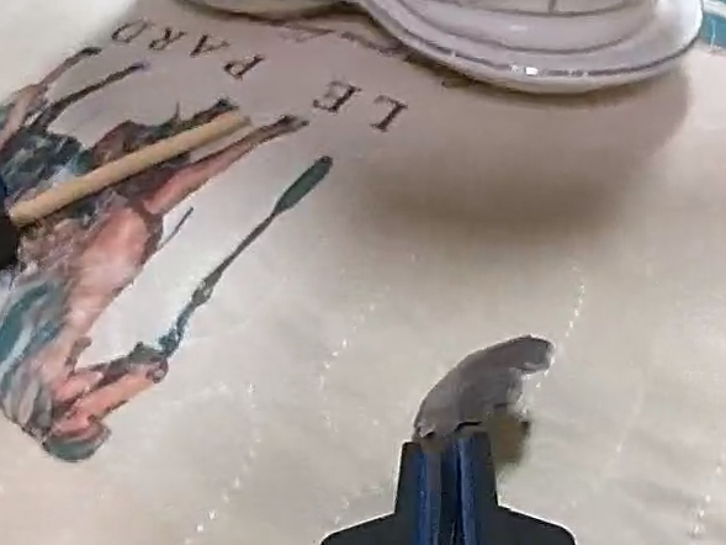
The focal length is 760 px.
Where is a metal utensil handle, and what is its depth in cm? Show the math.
Location: (477, 395)
Edges: (440, 380), (526, 407)
Apparent span = √((526 − 440)² + (407 − 380)²) = 90 px
True span ≈ 1.7 cm
Distance = focal length × true span / apparent span = 760 × 1.7 / 90 = 14.4 cm
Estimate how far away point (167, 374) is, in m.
0.143
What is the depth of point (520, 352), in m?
0.148
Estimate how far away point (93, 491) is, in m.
0.125
